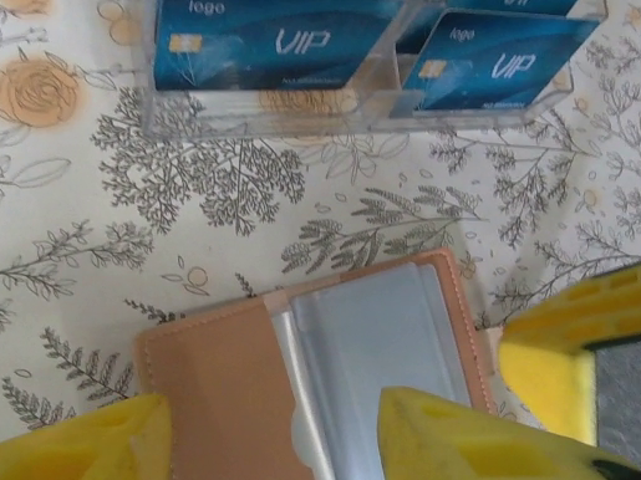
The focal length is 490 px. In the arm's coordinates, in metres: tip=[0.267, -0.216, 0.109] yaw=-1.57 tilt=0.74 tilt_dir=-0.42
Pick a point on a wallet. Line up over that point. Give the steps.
Wallet: at (245, 475)
Going straight down, the gripper lands at: (187, 379)
Error right in the picture ≈ 0.022 m
Error up in the picture ≈ -0.036 m
Picture right, in the arm's axes = (cos(yaw), sin(yaw)) = (cos(-1.57), sin(-1.57)) = (0.001, -1.000)
Picture up, in the arm's axes = (-sin(yaw), cos(yaw)) = (1.000, 0.001)
Move = error right · picture right + error up · picture up = 0.022 · (0.001, -1.000) + (-0.036) · (1.000, 0.001) = (-0.036, -0.022) m
Target = tip + move = (0.267, -0.216) + (-0.036, -0.022) = (0.231, -0.238) m
Distance to move = √((-0.036)² + (-0.022)²) = 0.042 m
Lined up before the move (within 0.02 m)? 0.042 ≥ 0.02, so no
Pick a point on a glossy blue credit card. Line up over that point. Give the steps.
Glossy blue credit card: at (224, 37)
Going straight down, the gripper lands at: (187, 379)
Error right in the picture ≈ 0.004 m
Error up in the picture ≈ 0.118 m
Picture right, in the arm's axes = (cos(yaw), sin(yaw)) = (cos(-1.57), sin(-1.57)) = (0.001, -1.000)
Picture up, in the arm's axes = (-sin(yaw), cos(yaw)) = (1.000, 0.001)
Move = error right · picture right + error up · picture up = 0.004 · (0.001, -1.000) + 0.118 · (1.000, 0.001) = (0.118, -0.004) m
Target = tip + move = (0.267, -0.216) + (0.118, -0.004) = (0.385, -0.220) m
Distance to move = √(0.118² + (-0.004)²) = 0.118 m
Lined up before the move (within 0.02 m)? 0.118 ≥ 0.02, so no
